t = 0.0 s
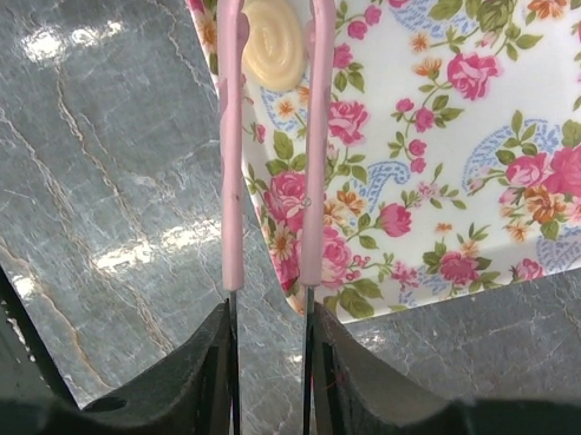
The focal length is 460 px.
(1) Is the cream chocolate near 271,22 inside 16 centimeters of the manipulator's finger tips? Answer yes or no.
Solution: yes
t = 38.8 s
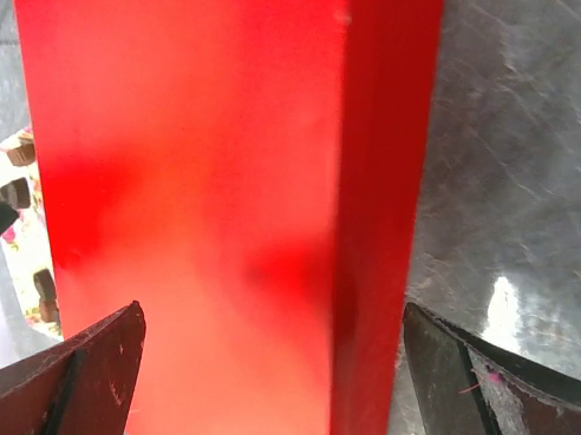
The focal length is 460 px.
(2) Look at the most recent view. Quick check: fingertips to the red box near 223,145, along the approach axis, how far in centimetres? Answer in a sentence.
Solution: Measured along the approach axis, the fingertips are short of the red box near 223,145 by 4.1 centimeters.
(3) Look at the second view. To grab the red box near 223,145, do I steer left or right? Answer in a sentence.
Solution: To grasp the red box near 223,145, the jaws have to slide left.
